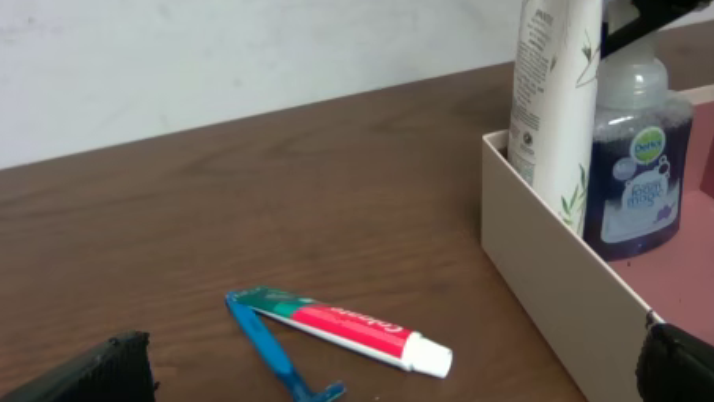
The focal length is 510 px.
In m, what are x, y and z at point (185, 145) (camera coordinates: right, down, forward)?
(-0.186, -0.060, 0.565)

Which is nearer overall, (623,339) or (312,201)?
(623,339)

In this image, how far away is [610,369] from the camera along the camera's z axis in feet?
0.739

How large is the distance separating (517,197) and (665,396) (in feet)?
0.677

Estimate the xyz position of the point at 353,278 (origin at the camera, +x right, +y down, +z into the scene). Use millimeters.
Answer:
(-2, 54, 362)

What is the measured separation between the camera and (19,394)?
0.073m

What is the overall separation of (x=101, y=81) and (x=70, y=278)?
24.1cm

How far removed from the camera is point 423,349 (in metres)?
0.286

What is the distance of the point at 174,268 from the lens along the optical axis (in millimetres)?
396

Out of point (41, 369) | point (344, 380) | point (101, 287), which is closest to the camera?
point (344, 380)

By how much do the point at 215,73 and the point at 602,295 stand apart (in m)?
0.479

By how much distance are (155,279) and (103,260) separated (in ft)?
0.191

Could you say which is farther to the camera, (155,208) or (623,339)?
(155,208)

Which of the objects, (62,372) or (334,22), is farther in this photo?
(334,22)

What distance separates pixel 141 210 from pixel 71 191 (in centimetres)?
9.7

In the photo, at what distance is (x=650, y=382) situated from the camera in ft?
0.299

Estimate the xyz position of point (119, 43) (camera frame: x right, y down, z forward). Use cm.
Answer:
(-24.4, -16.2, 53.0)

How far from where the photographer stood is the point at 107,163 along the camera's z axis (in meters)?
0.555

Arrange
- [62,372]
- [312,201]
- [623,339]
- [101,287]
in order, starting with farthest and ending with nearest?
[312,201] → [101,287] → [623,339] → [62,372]

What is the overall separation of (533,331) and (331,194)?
0.214 meters

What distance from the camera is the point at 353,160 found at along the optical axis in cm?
49.9

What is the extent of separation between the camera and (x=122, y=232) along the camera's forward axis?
0.445m

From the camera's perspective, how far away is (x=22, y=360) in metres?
0.340
